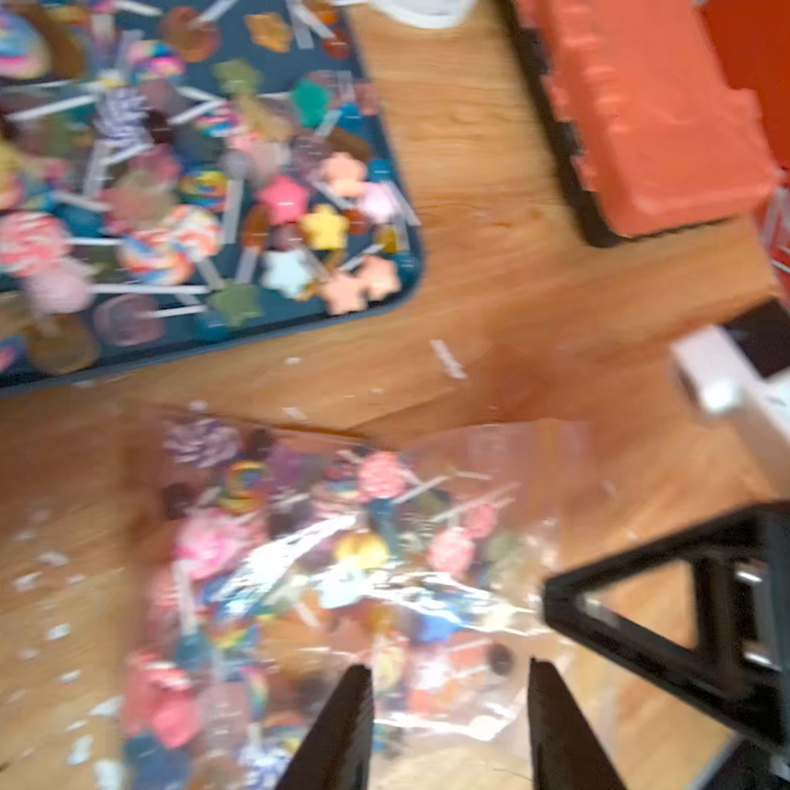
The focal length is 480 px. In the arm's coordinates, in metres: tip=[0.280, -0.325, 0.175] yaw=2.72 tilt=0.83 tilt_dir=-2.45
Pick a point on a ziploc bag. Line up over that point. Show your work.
Ziploc bag: pixel (329, 551)
Going straight down, the gripper lands at: (311, 611)
Gap right in the image ≈ 0.006 m
Gap up in the image ≈ 0.025 m
Image right, in the arm's axes = (cos(yaw), sin(yaw)) = (cos(2.72), sin(2.72)) = (-0.912, 0.409)
Image up, in the arm's axes = (-sin(yaw), cos(yaw)) = (-0.409, -0.912)
Move = gap right × image right + gap up × image up = 0.006 × (-0.912, 0.409) + 0.025 × (-0.409, -0.912) = (-0.016, -0.020) m
Goal = tip + move = (0.280, -0.325) + (-0.016, -0.020) = (0.264, -0.345) m
Length of the move = √((-0.016)² + (-0.020)²) = 0.026 m
Lined up before moving (within 0.02 m)? 0.026 ≥ 0.02, so no
